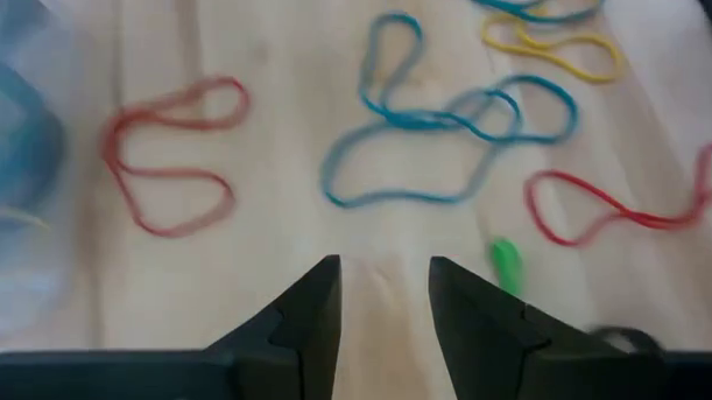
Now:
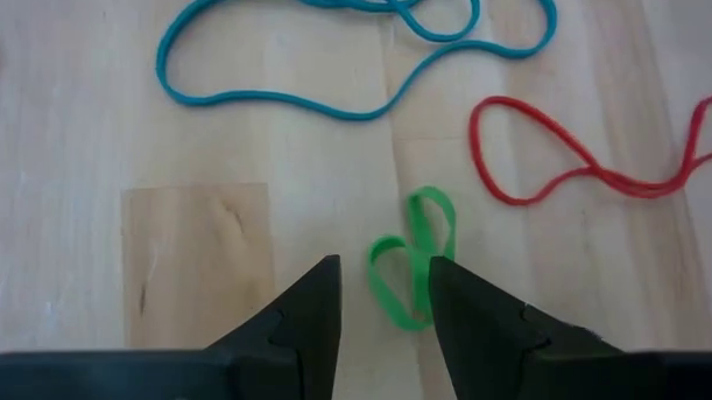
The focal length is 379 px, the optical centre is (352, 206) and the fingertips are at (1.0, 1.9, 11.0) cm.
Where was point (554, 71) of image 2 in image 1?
[581, 146]
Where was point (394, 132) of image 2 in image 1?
[476, 206]
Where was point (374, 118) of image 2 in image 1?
[462, 198]
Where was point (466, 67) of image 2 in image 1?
[518, 154]
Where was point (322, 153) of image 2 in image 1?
[431, 227]
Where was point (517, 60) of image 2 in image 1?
[553, 142]
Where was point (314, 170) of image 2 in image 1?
[427, 239]
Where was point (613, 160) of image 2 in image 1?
[638, 204]
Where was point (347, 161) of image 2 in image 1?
[448, 230]
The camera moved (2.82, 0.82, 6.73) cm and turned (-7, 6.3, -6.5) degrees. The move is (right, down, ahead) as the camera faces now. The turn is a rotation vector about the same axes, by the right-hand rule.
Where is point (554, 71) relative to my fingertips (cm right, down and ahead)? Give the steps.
Match in image 1: (581, 146)
Lens distortion: small
With the camera's turn undone = (581, 146) rotated by (7, -6.3, 6.5) degrees = (539, 126)
Disparity in y = 126 - 71 = 55 px
Pixels from centre = 126 - 206 = -80 px
Depth = (focal length × move down - pixels from centre × move ahead) / disparity = (379 × 0.82 - (-80) × 6.73) / 55 = (310.78 - (-538.4)) / 55 = 849.18 / 55 = 15.4 cm
Right of the camera = (x - centre x) × depth / focal length = (554 - 352) × 15.4 / 379 = 8.2 cm
Down from the camera = (y - centre y) × depth / focal length = (71 - 206) × 15.4 / 379 = -5.5 cm
Offset = (right, down, depth) - fingertips = (8.2, -5.5, 15.4) - (1.0, 1.9, 11.0) = (7.2, -7.4, 4.4) cm
Would closing now pinch that exact spot? no
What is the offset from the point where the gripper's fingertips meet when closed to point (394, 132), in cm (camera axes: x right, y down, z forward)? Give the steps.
Match in image 1: (476, 206)
Lens distortion: small
With the camera's turn undone = (476, 206) rotated by (7, -6.3, 6.5) degrees = (434, 172)
Disparity in x = 434 - 394 = 40 px
Pixels from centre = 434 - 352 = 82 px
Depth = (focal length × move right - pixels from centre × move ahead) / disparity = (379 × 2.82 - 82 × 6.73) / 40 = (1068.78 - 551.86) / 40 = 516.92 / 40 = 12.9 cm
Right of the camera = (x - centre x) × depth / focal length = (394 - 352) × 12.9 / 379 = 1.4 cm
Down from the camera = (y - centre y) × depth / focal length = (132 - 206) × 12.9 / 379 = -2.5 cm
Offset = (right, down, depth) - fingertips = (1.4, -2.5, 12.9) - (1.0, 1.9, 11.0) = (0.4, -4.4, 1.9) cm
Would closing now pinch that exact spot? no
